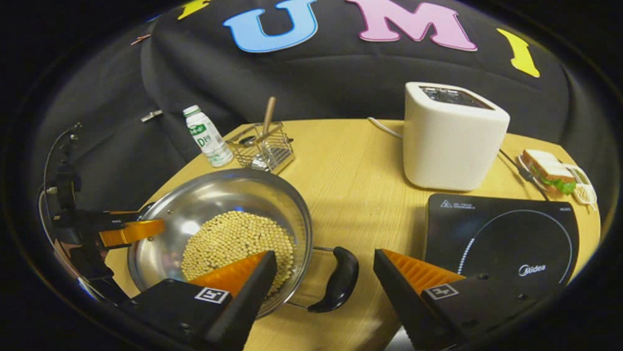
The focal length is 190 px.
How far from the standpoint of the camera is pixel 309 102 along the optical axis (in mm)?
616

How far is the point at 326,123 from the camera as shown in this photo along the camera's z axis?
0.510 meters

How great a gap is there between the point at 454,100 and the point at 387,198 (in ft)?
0.779

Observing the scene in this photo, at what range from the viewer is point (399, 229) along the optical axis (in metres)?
0.206

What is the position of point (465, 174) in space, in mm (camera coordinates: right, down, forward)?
(207, -8, 185)

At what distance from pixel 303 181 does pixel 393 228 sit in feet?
0.587

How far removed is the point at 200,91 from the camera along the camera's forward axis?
1.931 feet

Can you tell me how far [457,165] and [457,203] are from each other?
6.1 cm

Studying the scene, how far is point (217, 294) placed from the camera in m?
0.062

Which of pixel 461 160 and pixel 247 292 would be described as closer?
pixel 247 292

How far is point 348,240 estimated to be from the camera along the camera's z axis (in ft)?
0.704

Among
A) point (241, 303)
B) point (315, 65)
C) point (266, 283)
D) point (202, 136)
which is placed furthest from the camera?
point (315, 65)

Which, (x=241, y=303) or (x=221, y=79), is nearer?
(x=241, y=303)

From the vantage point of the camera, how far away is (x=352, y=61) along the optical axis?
0.453 meters

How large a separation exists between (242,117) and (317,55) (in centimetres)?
45.0

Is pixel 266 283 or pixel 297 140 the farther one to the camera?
pixel 297 140

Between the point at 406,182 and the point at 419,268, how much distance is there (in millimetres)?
204

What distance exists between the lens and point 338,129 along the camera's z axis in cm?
46.4

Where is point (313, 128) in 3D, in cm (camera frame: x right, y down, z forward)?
(0.3, -14.7, 50.1)

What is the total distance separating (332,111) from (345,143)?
0.885 feet

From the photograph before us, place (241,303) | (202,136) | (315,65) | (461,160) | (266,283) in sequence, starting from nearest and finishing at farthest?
(241,303) < (266,283) < (461,160) < (202,136) < (315,65)

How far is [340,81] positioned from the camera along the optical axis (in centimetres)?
52.2

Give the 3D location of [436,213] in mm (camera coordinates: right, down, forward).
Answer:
(133, 44, 162)
